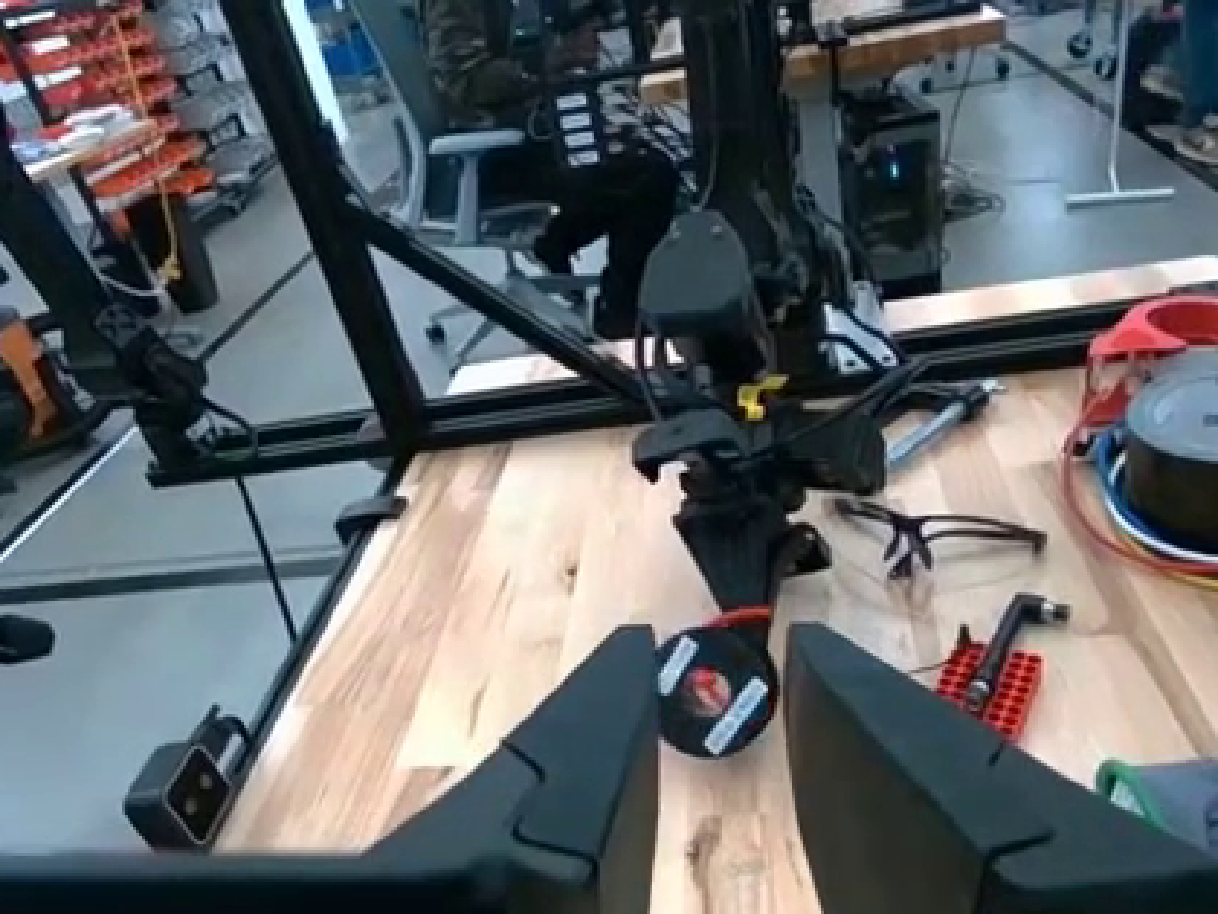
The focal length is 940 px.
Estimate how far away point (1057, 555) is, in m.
0.590
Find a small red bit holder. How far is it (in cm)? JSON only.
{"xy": [1019, 692], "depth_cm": 48.9}
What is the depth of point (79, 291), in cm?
76.5
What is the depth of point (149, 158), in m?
3.940
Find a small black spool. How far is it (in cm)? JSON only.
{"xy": [717, 677], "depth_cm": 49.3}
